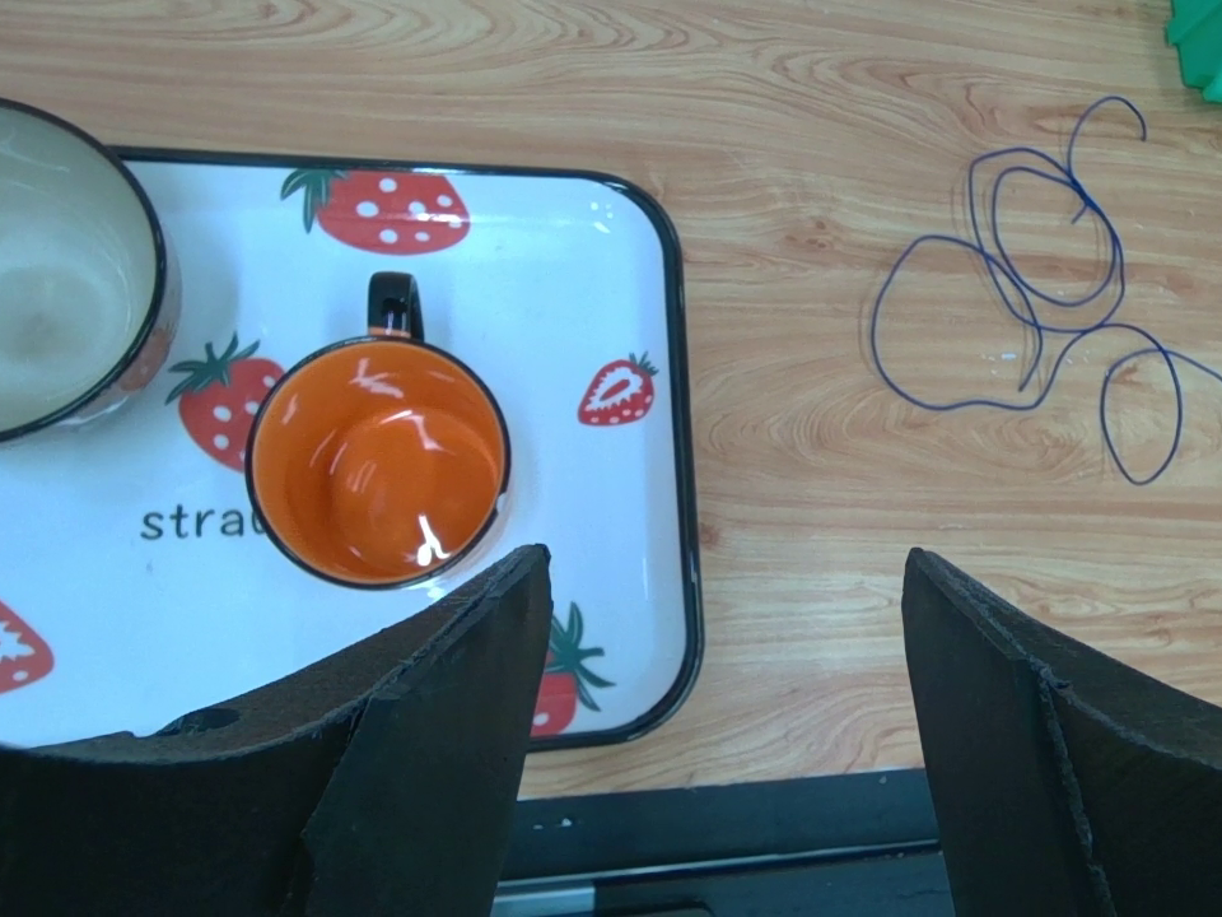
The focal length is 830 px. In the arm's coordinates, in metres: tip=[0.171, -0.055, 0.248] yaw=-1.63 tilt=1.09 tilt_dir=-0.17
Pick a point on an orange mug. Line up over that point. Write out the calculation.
Orange mug: at (377, 454)
Going straight down, the gripper lands at: (612, 609)
Offset right in the picture: about -0.106 m
Offset up in the picture: about 0.064 m
Picture right, in the arm's axes = (cos(yaw), sin(yaw)) = (cos(-1.63), sin(-1.63)) = (-0.059, -0.998)
Picture up, in the arm's axes = (-sin(yaw), cos(yaw)) = (0.998, -0.059)
Move = offset right * picture right + offset up * picture up = -0.106 * (-0.059, -0.998) + 0.064 * (0.998, -0.059) = (0.070, 0.102) m
New position = tip + move = (0.171, -0.055) + (0.070, 0.102) = (0.241, 0.047) m
Distance to move = sqrt(0.070^2 + 0.102^2) = 0.124 m
Lined up already (within 0.02 m)? 0.124 >= 0.02, so no
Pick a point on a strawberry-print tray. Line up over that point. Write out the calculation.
Strawberry-print tray: at (111, 606)
Going straight down, the gripper lands at: (612, 609)
Offset right in the picture: about -0.204 m
Offset up in the picture: about -0.004 m
Picture right, in the arm's axes = (cos(yaw), sin(yaw)) = (cos(-1.63), sin(-1.63)) = (-0.059, -0.998)
Picture up, in the arm's axes = (-sin(yaw), cos(yaw)) = (0.998, -0.059)
Move = offset right * picture right + offset up * picture up = -0.204 * (-0.059, -0.998) + (-0.004) * (0.998, -0.059) = (0.008, 0.204) m
New position = tip + move = (0.171, -0.055) + (0.008, 0.204) = (0.179, 0.149) m
Distance to move = sqrt(0.008^2 + 0.204^2) = 0.204 m
Lined up already (within 0.02 m)? 0.204 >= 0.02, so no
